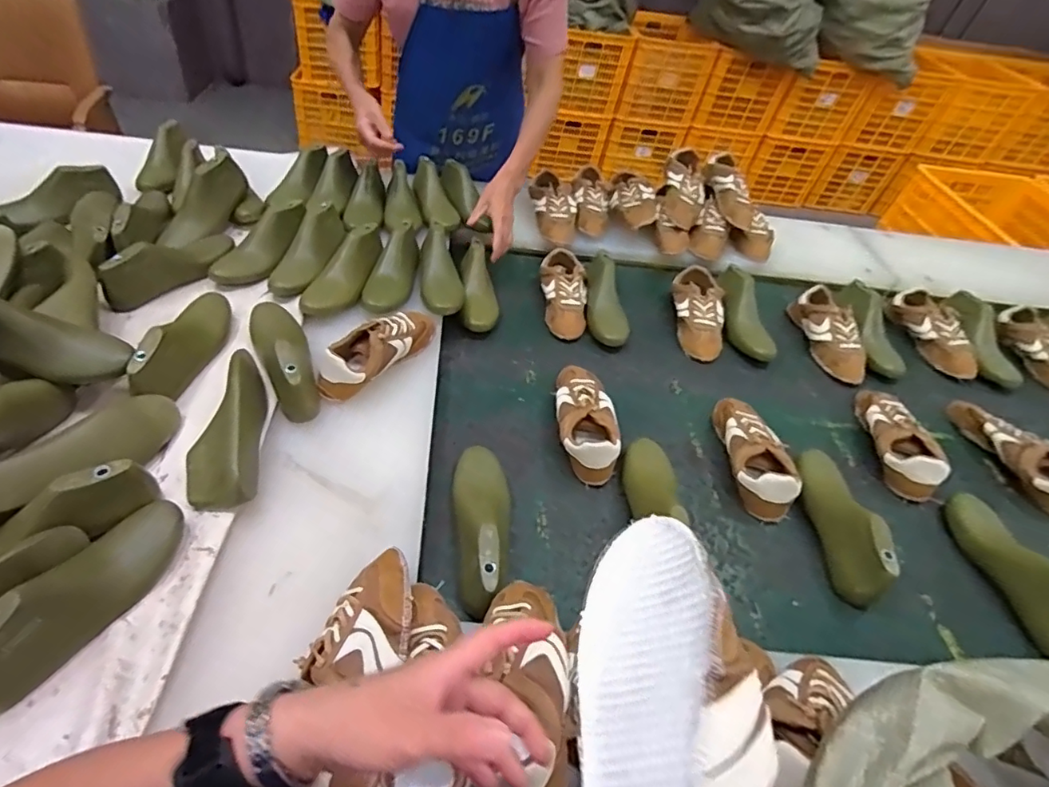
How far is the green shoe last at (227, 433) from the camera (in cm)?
70.5
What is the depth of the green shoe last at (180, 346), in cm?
79.3
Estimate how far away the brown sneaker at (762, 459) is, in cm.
82.9
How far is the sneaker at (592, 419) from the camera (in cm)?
85.0
